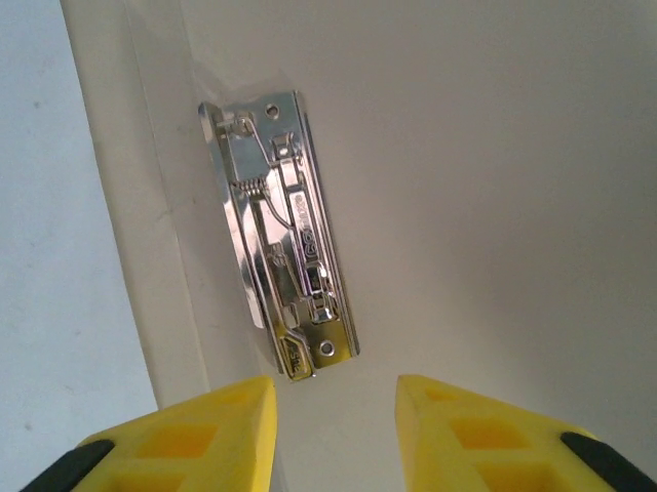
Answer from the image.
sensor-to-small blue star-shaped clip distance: Not in the image
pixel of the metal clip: (281, 241)
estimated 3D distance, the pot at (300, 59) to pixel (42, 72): No pot in this image
